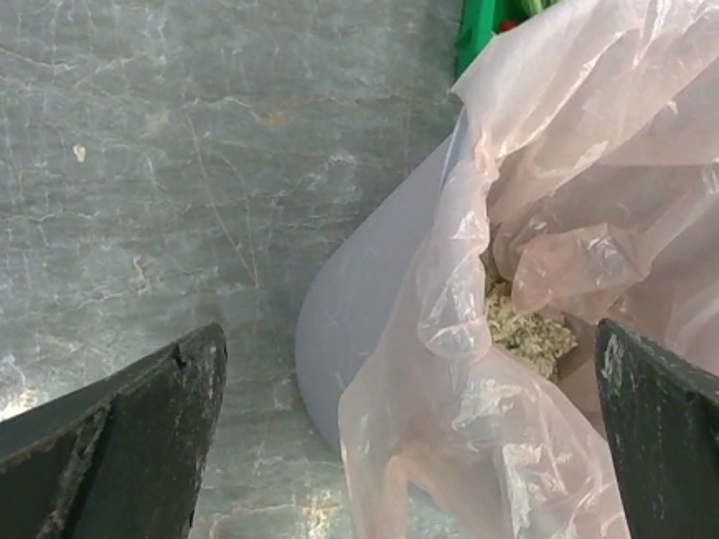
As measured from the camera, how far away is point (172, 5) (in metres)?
0.453

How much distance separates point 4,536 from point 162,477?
0.044 metres

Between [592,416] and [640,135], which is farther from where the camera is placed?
[592,416]

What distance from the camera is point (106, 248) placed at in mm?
408

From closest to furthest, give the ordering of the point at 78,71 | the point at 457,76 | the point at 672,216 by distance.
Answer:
the point at 672,216, the point at 78,71, the point at 457,76

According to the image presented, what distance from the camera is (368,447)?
8.56 inches

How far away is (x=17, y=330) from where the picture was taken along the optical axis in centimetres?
38.3

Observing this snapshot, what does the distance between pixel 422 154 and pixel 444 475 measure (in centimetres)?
34.5

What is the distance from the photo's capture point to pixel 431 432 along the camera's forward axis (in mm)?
184

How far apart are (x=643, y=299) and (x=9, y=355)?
368 mm

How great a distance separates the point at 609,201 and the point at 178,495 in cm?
30.1

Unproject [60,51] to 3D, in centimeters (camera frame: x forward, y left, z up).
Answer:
(42.1, 18.8, 13.8)

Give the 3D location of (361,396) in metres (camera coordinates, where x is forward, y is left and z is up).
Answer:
(0.213, -0.001, -0.041)

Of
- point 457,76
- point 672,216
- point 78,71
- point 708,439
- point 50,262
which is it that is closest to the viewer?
point 708,439

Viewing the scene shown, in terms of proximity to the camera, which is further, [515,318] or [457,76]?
[457,76]

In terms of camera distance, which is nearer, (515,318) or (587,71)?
(587,71)

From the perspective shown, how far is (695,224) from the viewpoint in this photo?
1.080ft

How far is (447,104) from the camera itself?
0.518 metres

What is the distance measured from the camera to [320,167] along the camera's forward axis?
469mm

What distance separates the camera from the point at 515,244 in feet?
1.352

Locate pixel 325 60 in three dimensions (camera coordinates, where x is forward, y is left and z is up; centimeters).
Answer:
(48.7, 2.5, 15.8)

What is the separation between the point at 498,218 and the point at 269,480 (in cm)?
21.7

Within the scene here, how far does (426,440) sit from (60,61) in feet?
1.180
